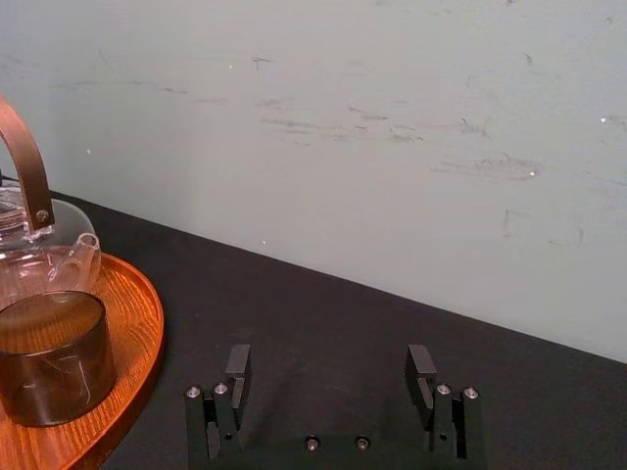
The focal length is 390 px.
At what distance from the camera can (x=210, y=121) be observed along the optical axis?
44.3 centimetres

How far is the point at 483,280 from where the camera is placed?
1.246 feet

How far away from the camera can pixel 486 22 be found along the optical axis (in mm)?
305

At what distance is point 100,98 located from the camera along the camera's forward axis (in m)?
0.500

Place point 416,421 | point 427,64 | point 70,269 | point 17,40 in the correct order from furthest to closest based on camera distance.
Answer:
point 17,40 > point 427,64 > point 70,269 > point 416,421

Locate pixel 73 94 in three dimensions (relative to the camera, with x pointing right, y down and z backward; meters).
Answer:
(-0.327, -0.198, -0.517)

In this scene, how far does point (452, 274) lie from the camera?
15.39 inches

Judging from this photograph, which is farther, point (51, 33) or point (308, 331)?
point (51, 33)

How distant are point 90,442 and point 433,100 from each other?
0.363 metres

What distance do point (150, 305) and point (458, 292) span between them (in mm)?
305

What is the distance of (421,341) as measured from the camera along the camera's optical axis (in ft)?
1.163

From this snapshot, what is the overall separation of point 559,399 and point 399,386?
128mm

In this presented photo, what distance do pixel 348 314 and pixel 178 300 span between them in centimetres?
16.9

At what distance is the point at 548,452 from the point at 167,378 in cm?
27.5

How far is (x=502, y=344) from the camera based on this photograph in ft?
1.182

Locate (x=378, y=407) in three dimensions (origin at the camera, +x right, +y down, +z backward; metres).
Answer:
(0.046, 0.123, -0.284)

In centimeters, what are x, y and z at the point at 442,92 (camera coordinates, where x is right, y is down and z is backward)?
(11.1, -13.0, -33.5)

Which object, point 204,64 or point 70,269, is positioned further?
point 204,64

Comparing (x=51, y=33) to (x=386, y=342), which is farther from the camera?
(x=51, y=33)

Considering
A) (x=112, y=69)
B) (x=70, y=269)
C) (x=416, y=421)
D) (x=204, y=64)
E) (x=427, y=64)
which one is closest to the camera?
(x=416, y=421)

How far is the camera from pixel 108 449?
0.228 metres

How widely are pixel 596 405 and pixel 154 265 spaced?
43.8 centimetres

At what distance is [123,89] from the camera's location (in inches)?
18.84
